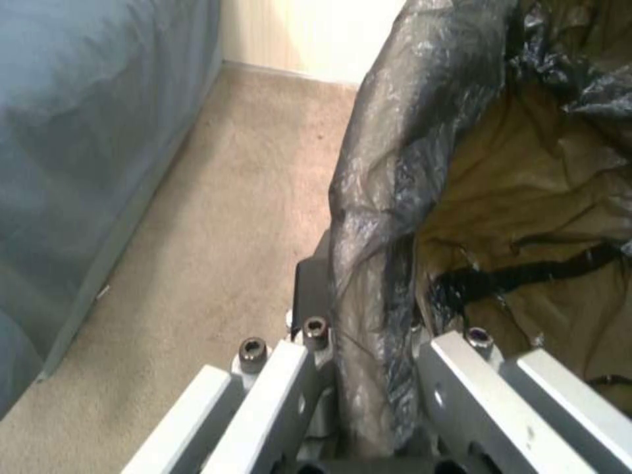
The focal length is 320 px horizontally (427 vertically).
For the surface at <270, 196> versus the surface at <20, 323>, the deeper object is the surface at <270, 196>.
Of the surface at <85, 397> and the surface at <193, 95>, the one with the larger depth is the surface at <193, 95>.
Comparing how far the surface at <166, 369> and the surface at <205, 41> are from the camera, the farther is the surface at <205, 41>.
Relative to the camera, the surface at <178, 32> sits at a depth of 53.8 cm.
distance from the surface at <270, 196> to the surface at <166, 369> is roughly 30.8 cm
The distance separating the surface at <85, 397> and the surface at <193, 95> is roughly 42.6 cm.
